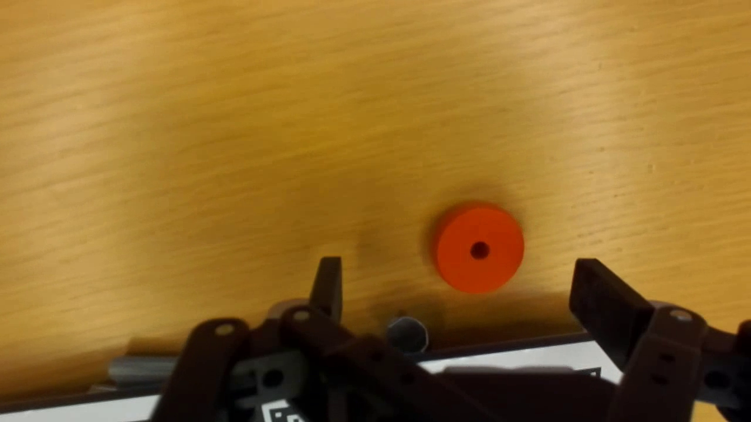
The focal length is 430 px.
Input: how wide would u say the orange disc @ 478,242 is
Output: 4 cm
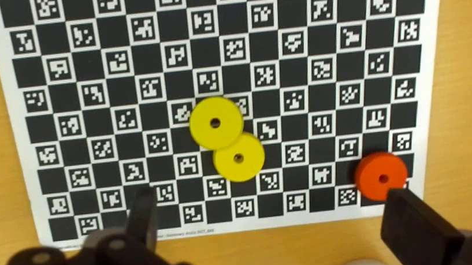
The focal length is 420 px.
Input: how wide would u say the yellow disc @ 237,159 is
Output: 4 cm
